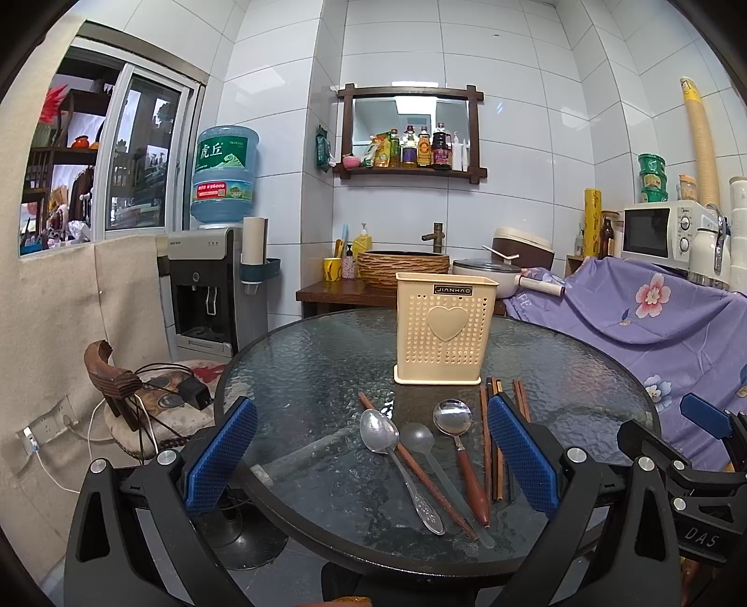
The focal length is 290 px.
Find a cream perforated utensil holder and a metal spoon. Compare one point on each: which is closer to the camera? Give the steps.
Cream perforated utensil holder: at (444, 313), depth: about 37.8 cm
Metal spoon: at (379, 435), depth: about 26.9 cm
Depths: 26.9 < 37.8
Answer: metal spoon
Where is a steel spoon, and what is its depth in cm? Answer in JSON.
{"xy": [452, 416], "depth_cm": 30.1}
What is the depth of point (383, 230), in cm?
142.2
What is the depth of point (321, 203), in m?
1.27
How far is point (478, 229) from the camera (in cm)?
134.3
